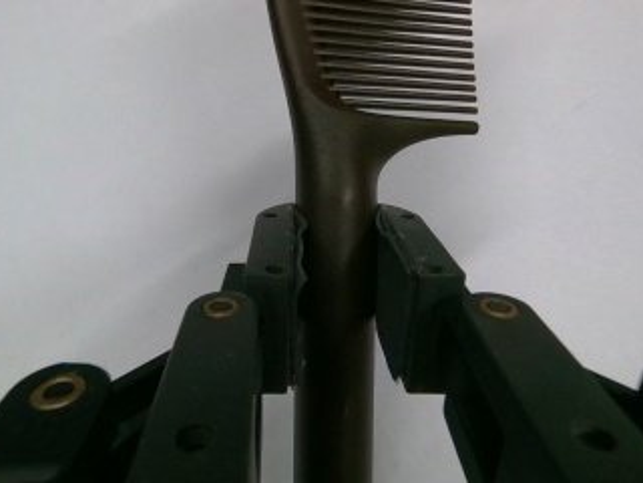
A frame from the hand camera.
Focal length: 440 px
<question>Depth to the spot at 75,339, please.</question>
<answer>~0.144 m.</answer>
<question>Which is further into the scene, the spot at 621,272 or the spot at 451,296?</question>
<answer>The spot at 621,272.</answer>
<question>What's the camera's distance to the spot at 587,168?</question>
<answer>~0.170 m.</answer>
<question>From the camera's point of view, is the spot at 437,220 more than 0.098 m away? True or false?</question>
<answer>True.</answer>
<question>How far is the spot at 455,97 from where the picture was taken?</question>
<answer>~0.115 m.</answer>
<question>How far off is the spot at 195,345 from whoever took this picture?</question>
<answer>~0.064 m.</answer>
